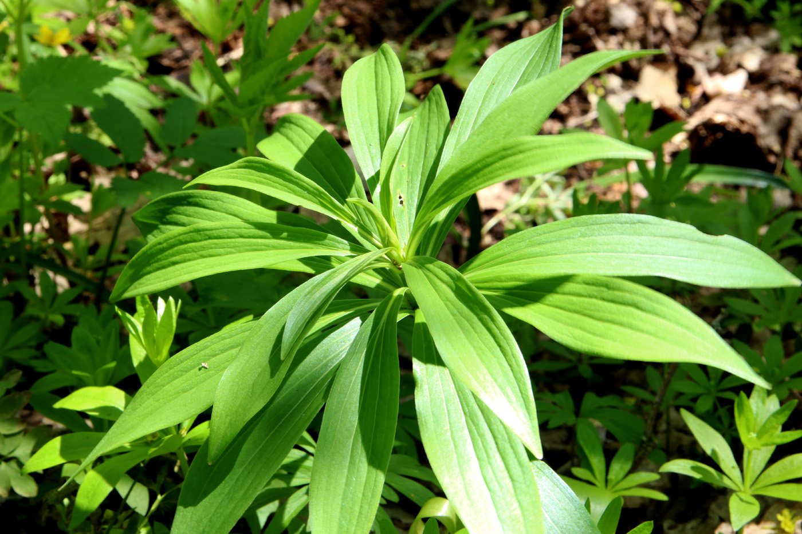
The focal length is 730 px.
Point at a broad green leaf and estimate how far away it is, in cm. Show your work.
Position in the image: (613, 319)
Endpoints: (479, 283), (767, 384)
Span in pixels = √((767 - 479)² + (384 - 283)²) = 305 px
True span ≈ 11.9 cm
Distance = focal length · true span / span in pixels = 730 · 11.9 / 305 = 28.5 cm
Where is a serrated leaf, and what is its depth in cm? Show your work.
Position in the image: (120, 127)
Endpoints: (102, 96), (141, 158)
Span in pixels = √((141 - 102)² + (158 - 96)²) = 73 px
True span ≈ 4.6 cm
Distance = focal length · true span / span in pixels = 730 · 4.6 / 73 = 46.0 cm
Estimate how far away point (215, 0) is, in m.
0.496
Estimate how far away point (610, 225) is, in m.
0.297
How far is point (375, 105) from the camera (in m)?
0.358
